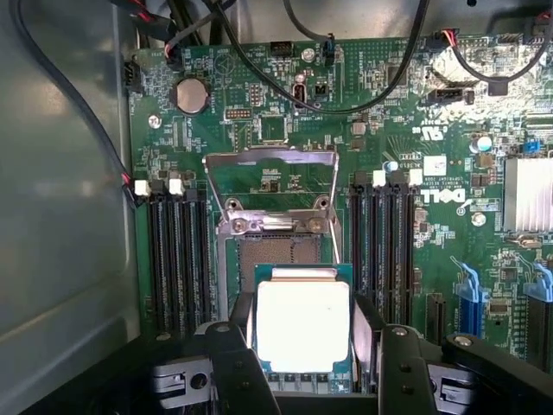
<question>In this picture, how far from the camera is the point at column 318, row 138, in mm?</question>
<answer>Its depth is about 207 millimetres.</answer>
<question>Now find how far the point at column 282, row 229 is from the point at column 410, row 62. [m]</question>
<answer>Close to 0.125 metres.</answer>
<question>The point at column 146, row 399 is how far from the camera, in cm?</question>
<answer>About 9.1 centimetres from the camera.</answer>
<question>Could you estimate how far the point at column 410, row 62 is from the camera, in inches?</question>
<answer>7.9 inches or so.</answer>
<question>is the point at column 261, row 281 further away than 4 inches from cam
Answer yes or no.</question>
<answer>yes</answer>
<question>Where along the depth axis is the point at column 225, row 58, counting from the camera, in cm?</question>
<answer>It's roughly 20.6 centimetres from the lens.</answer>
